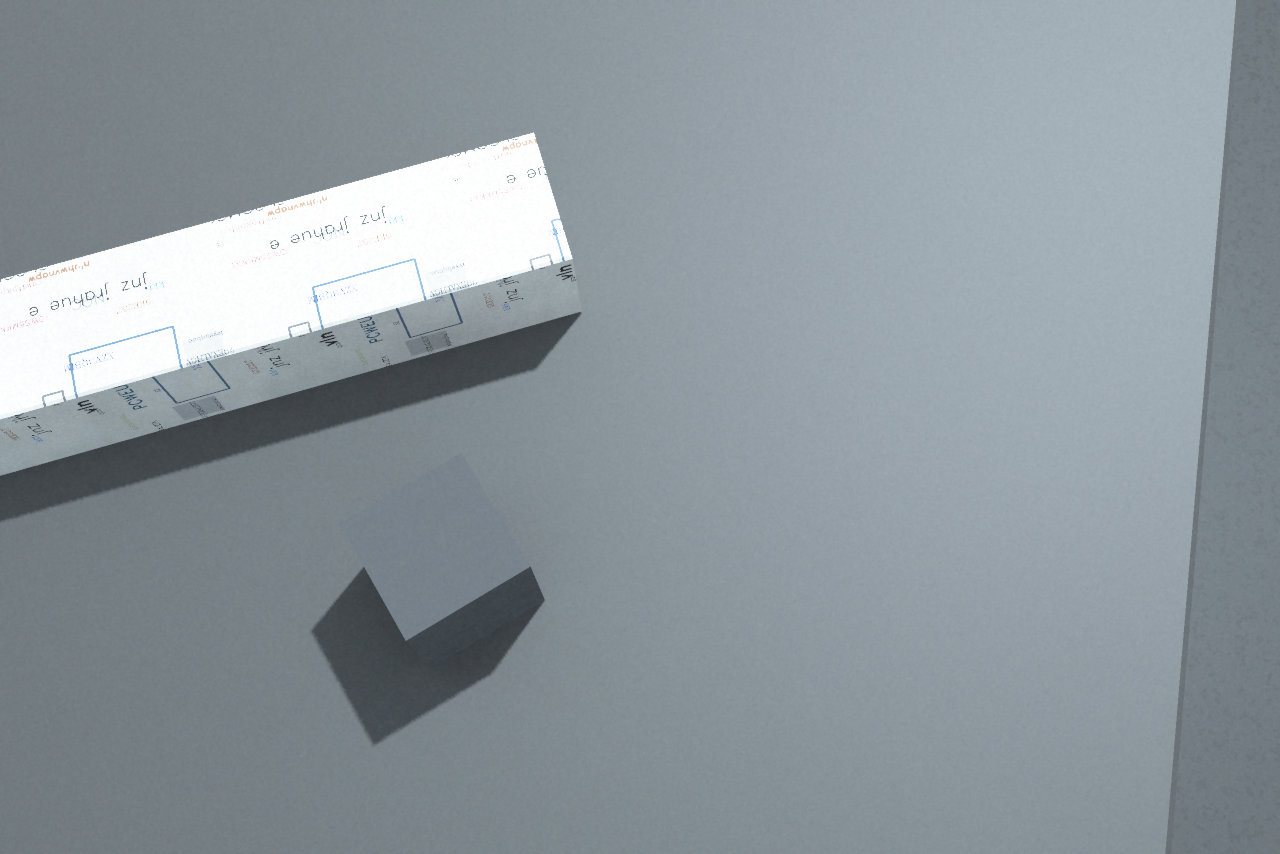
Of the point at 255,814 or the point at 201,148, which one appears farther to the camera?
the point at 201,148

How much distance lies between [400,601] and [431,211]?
11.2cm

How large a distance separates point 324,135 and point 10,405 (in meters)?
0.130

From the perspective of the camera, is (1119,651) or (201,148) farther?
(201,148)

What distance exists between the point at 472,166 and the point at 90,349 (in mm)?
117

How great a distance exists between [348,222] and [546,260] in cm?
5.7

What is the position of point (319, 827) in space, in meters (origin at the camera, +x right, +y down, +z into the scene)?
(-0.085, 0.107, 0.407)

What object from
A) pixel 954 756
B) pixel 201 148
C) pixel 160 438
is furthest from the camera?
pixel 201 148

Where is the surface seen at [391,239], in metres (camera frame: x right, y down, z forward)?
(-0.069, -0.052, 0.425)

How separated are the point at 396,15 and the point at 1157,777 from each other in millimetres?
325

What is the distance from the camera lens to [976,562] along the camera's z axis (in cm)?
42.4

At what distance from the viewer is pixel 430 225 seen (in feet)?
1.398

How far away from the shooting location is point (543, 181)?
1.409 ft

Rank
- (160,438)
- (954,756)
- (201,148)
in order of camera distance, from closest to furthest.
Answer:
(954,756)
(160,438)
(201,148)

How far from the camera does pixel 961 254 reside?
1.497 ft

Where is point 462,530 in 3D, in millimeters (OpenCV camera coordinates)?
(-46, 27, 395)

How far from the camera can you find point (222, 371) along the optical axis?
0.424 metres

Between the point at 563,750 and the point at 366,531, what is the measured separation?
0.080 meters

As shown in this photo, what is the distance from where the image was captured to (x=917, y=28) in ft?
1.588

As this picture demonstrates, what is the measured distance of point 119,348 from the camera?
41.7cm

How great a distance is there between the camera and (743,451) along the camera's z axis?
0.438 metres

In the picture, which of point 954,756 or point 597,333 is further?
point 597,333

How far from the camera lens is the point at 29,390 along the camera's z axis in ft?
1.359
